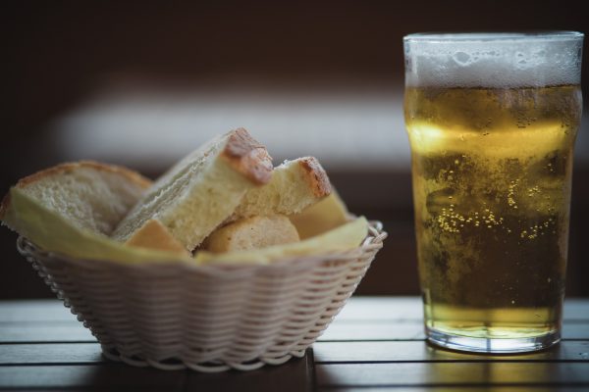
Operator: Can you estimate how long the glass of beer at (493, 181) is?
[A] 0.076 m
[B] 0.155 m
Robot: [B] 0.155 m
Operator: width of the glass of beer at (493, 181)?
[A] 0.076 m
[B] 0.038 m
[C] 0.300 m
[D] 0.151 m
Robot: [A] 0.076 m
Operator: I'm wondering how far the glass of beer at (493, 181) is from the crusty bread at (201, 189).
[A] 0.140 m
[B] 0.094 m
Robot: [A] 0.140 m
